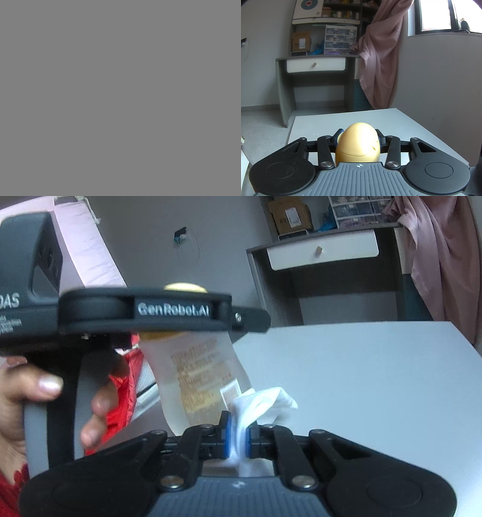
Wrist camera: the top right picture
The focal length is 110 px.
Work out whether the white table near (399, 120) or the grey desk near (316, 66) is the more distant one.
Answer: the grey desk
Is the surface at (294, 39) nearer the camera than the surface at (430, 108), or is it the reverse?
Answer: the surface at (430, 108)
How far does the surface at (274, 53) lie from the point of view of this shot? [inches]
Answer: approx. 45.8 inches
Tell me the distance from the viewpoint to the pink curtain near (376, 60). [inches]
Answer: approx. 43.1 inches
Camera distance of the surface at (411, 35)? [inches]
Answer: approx. 32.9 inches
distance camera the surface at (297, 101)
[inches]
Answer: approx. 61.5 inches
distance camera the surface at (408, 71)
[inches]
Answer: approx. 38.0 inches
Estimate depth: the surface at (397, 136). [inches]
Answer: approx. 12.7 inches
